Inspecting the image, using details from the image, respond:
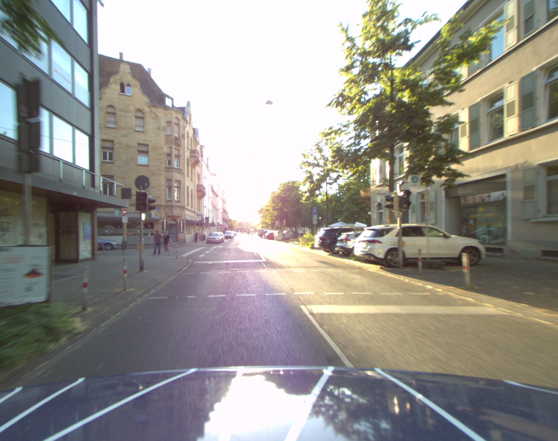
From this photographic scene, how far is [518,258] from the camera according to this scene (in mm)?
13457

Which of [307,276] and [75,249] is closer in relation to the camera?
[307,276]

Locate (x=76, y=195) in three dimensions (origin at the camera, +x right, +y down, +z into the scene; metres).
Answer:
(-7.58, -0.93, 8.96)

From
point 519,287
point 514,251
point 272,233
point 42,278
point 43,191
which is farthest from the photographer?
point 272,233

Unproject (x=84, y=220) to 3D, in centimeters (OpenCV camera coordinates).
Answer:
(-948, -4, 1161)

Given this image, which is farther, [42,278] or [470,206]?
[470,206]

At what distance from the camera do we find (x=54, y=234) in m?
10.6

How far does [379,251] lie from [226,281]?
633 centimetres

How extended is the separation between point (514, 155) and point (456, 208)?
15.3 feet

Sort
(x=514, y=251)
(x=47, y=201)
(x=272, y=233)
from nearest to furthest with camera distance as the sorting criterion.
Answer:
(x=47, y=201), (x=514, y=251), (x=272, y=233)

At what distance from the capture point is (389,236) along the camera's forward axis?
11.6 metres

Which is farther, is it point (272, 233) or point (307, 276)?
point (272, 233)

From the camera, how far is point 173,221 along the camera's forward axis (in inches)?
1216

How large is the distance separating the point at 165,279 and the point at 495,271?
39.7ft

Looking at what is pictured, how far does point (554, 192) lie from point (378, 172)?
45.3ft

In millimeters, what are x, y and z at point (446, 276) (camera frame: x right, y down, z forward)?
(5564, 1947, 9900)

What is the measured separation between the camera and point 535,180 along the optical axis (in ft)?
42.5

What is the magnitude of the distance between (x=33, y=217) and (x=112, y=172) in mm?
20967

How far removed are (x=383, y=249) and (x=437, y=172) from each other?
4.30 metres

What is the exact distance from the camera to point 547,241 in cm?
1244

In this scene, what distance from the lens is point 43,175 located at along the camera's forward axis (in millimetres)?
8986

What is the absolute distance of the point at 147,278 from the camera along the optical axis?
353 inches

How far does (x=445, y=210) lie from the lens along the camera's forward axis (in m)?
17.9
